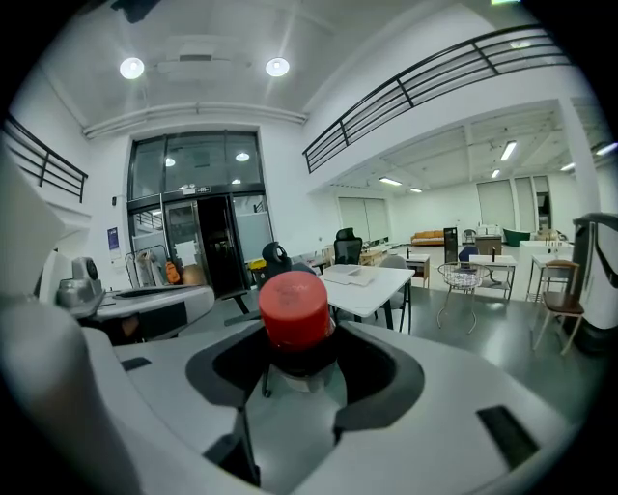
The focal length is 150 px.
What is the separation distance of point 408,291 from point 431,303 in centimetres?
89.7

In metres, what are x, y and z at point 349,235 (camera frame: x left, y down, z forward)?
(-0.585, -0.208, 1.975)

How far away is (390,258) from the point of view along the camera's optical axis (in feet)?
4.57

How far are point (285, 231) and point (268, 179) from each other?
1.39 m

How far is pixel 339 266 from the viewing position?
1198 mm

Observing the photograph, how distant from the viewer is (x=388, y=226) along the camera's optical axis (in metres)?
5.88

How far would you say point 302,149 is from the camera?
12.491 ft

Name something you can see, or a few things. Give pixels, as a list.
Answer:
- red cap (294, 311)

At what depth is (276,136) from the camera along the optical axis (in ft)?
11.15

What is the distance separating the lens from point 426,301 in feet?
5.33

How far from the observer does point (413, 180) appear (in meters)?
4.04

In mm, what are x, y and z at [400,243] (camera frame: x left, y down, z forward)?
(-3945, -306, 5560)

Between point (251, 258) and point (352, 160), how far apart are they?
3.13 metres

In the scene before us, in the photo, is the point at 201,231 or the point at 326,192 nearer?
the point at 201,231

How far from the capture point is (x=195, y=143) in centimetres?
262.2

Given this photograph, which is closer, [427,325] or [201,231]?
[427,325]

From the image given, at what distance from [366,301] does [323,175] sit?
3.27 meters

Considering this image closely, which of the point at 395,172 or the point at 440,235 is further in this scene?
the point at 440,235
